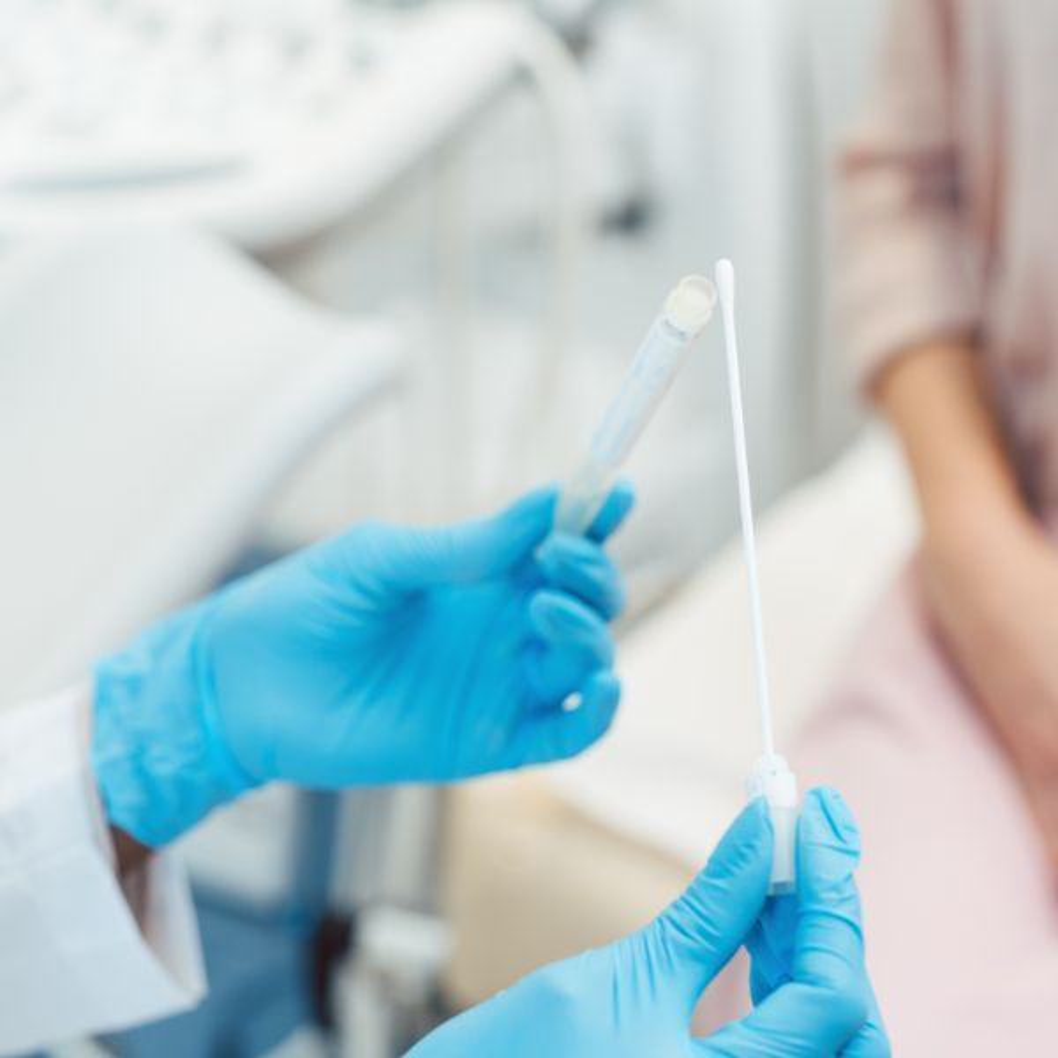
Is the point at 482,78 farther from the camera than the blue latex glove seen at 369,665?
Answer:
yep
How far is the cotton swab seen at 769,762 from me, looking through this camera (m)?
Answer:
0.609
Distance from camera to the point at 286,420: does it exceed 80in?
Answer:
nope
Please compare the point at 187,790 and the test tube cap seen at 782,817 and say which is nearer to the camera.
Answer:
test tube cap seen at 782,817
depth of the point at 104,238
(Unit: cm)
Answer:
99.3
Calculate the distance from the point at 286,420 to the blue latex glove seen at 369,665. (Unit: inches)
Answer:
6.8
